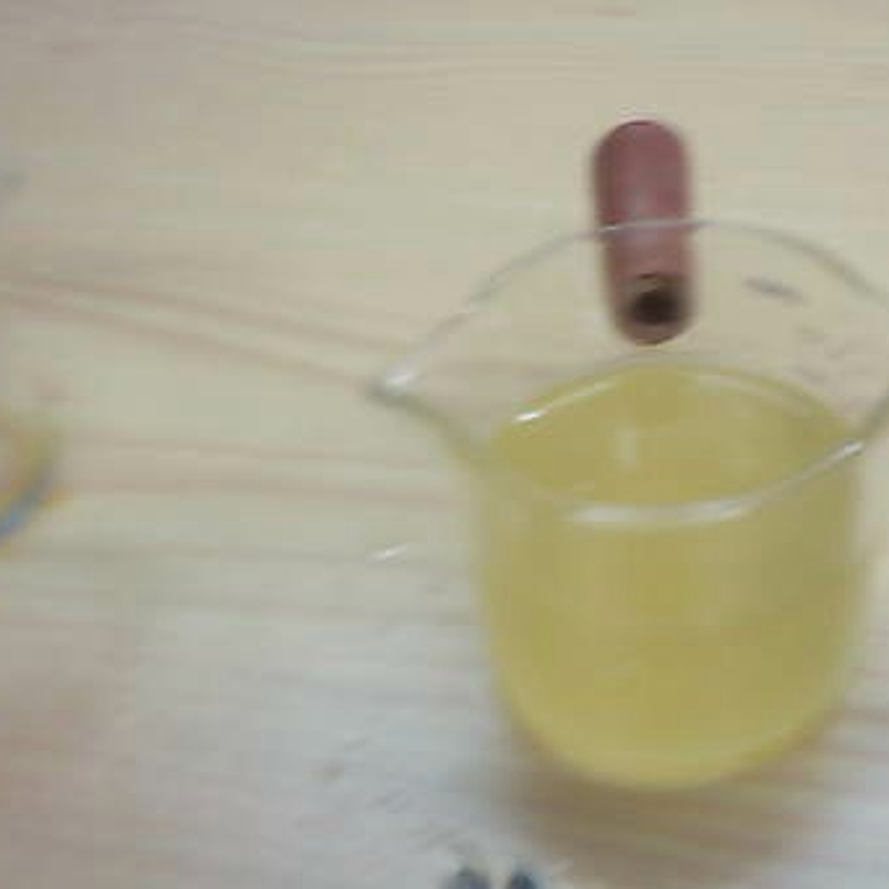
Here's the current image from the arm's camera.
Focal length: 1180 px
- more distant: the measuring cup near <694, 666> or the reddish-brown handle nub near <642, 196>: reddish-brown handle nub
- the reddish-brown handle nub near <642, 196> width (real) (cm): 1.4
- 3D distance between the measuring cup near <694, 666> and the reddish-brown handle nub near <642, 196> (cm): 8.2
